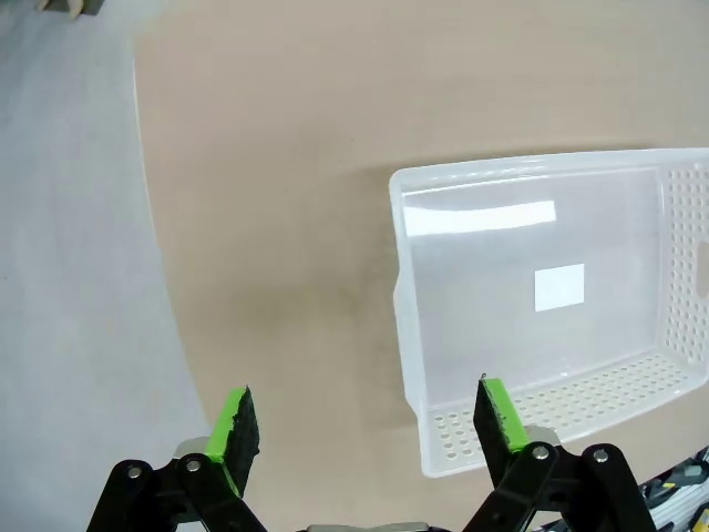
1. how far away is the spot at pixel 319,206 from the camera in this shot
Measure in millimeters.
296 millimeters
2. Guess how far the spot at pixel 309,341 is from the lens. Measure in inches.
12.5 inches
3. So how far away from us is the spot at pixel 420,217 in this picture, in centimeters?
29.9 centimeters
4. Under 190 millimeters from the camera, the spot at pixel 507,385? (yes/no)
No
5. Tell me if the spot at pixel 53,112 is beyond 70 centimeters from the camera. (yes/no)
No
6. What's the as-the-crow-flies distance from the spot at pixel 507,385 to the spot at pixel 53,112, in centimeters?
53.7 centimeters
